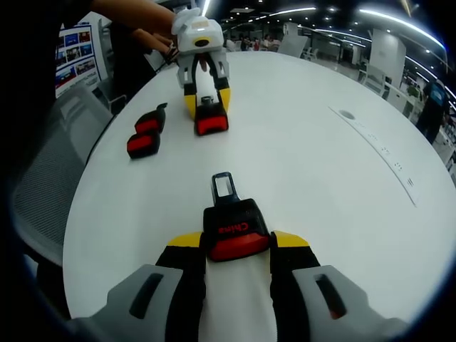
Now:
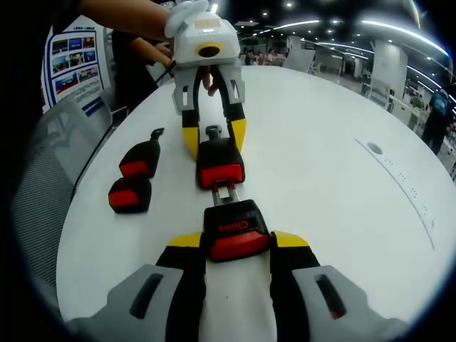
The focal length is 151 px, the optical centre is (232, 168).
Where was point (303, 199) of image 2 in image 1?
[272, 139]
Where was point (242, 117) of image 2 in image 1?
[227, 86]
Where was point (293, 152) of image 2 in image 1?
[269, 112]
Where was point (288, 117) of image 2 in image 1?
[270, 91]
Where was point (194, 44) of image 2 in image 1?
[192, 38]
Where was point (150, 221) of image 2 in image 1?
[159, 158]
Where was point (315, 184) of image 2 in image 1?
[283, 131]
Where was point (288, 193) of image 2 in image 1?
[261, 135]
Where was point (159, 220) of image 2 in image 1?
[166, 157]
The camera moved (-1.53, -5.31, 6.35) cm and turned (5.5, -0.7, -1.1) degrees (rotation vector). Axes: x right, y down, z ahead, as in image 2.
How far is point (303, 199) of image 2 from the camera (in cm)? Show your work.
Same point in image 1: (272, 139)
Lens distortion: too large to triangulate
Depth: about 14.5 cm
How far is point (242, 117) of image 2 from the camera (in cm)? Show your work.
Same point in image 1: (227, 86)
Lens distortion: too large to triangulate
Depth: about 19.3 cm
